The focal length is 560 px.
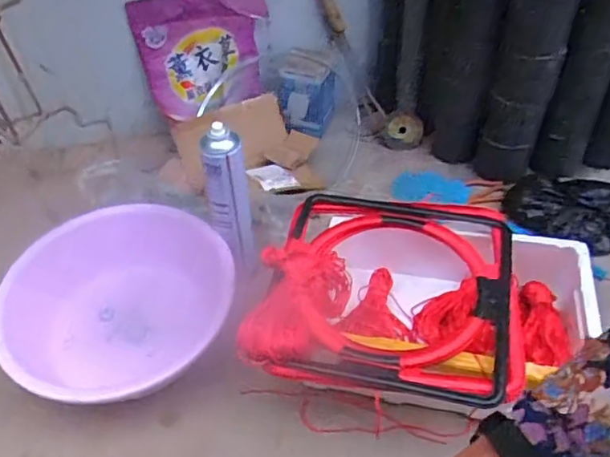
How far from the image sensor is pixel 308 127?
1310 mm

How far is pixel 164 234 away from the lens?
3.359ft

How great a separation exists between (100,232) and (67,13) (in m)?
0.572

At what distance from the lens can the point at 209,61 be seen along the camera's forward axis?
1.281 metres

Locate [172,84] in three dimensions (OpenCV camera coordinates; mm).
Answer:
(-307, -334, 1292)

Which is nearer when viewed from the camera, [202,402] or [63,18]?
[202,402]

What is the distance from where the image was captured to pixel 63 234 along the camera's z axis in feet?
3.220

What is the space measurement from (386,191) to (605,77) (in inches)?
17.99

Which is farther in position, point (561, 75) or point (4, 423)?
point (561, 75)

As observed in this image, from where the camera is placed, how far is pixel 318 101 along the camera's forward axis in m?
1.279

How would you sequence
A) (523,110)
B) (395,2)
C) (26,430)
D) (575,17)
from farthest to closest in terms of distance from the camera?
(395,2) > (523,110) > (575,17) > (26,430)

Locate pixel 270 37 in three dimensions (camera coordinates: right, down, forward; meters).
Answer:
(-0.084, -0.461, 1.348)

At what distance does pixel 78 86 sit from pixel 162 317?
714mm

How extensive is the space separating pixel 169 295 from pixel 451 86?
0.730 m

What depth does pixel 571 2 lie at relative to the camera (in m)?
1.011

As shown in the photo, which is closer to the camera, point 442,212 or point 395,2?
point 442,212

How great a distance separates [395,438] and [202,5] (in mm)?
966

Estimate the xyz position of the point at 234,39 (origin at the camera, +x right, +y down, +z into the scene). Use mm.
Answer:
(-159, -426, 1259)

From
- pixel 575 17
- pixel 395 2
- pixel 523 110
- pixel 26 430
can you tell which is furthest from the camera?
pixel 395 2

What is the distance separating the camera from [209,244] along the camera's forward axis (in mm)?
1025

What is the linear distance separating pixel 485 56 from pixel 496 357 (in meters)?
0.652

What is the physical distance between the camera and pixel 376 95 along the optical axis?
1401 mm

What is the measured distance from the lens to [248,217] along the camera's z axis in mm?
922
